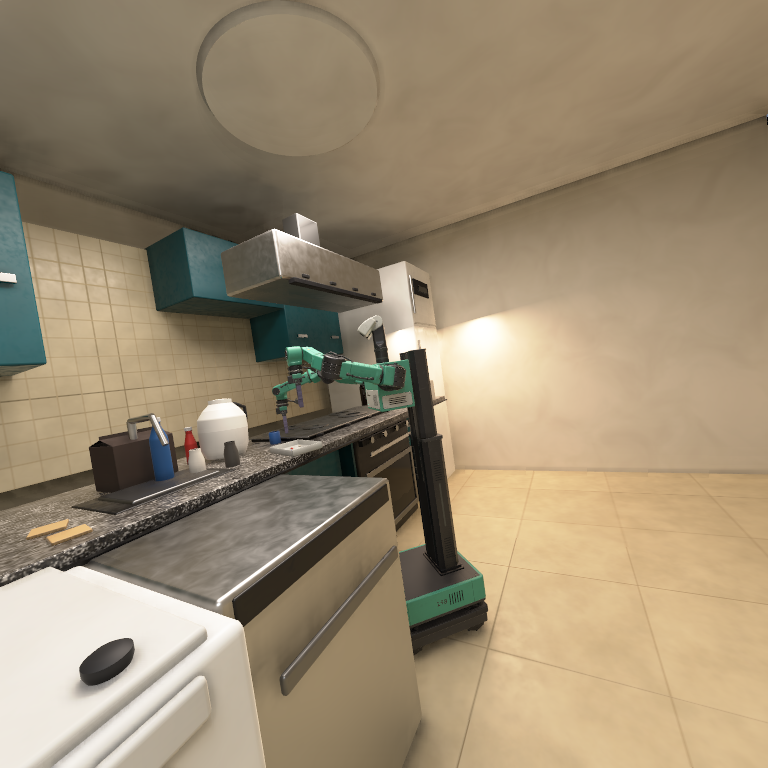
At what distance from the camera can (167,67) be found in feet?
4.84

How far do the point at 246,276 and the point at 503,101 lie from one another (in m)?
1.79

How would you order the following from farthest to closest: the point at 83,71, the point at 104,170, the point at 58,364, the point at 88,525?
the point at 104,170 → the point at 58,364 → the point at 83,71 → the point at 88,525

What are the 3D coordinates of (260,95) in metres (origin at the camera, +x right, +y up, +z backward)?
(-0.602, 1.405, -1.648)

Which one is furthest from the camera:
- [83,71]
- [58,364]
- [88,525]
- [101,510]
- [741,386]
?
[741,386]

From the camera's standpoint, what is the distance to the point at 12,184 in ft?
4.89

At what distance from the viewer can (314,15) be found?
133.1 centimetres

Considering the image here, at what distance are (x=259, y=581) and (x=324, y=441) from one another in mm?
1105

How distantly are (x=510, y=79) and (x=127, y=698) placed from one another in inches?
103.54

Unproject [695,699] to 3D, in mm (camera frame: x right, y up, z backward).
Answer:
(1020, -1033, -1108)

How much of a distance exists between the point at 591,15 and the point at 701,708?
8.917 feet

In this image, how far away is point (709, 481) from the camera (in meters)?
2.64

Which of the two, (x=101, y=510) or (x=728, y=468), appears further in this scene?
(x=728, y=468)

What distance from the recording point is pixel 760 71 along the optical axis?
2.00m

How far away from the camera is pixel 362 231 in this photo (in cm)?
345.3

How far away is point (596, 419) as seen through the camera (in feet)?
10.26

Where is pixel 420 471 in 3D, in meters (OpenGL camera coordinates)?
(0.176, -0.421, -1.628)

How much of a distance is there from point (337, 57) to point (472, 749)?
105.49 inches

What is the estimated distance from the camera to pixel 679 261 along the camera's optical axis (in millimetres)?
2744

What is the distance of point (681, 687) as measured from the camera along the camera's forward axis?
45.34 inches

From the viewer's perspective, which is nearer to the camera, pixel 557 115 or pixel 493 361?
pixel 557 115

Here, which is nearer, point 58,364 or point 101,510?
point 101,510

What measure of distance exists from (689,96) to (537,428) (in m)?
2.60
